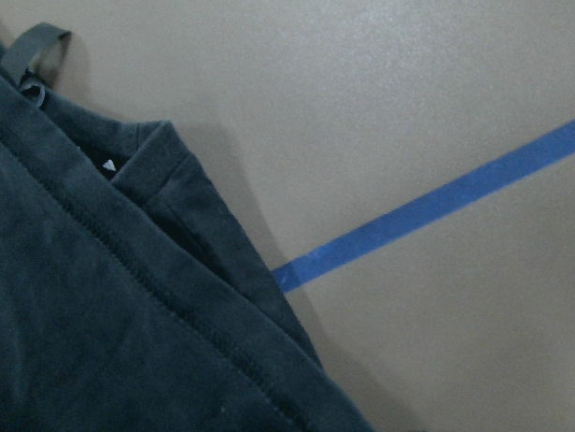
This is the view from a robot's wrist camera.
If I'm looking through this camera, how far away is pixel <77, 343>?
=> ~6.6 in
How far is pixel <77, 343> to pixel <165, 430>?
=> ~1.9 in
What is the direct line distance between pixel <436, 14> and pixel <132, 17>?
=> ~5.0 in
